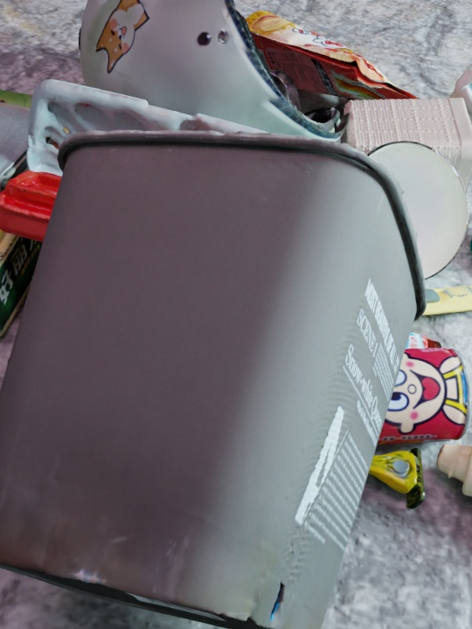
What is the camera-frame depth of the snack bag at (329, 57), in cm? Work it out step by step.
Edge pixels: (246, 17), (415, 97)
Actual size across the line of sight: about 19.1 cm
Size in the image = sqrt((415 - 246)^2 + (97 - 17)^2) = 187 px
Focal length: about 800 px
Depth = focal length * actual size / size in the image = 800 * 19.1 / 187 = 81.7 cm
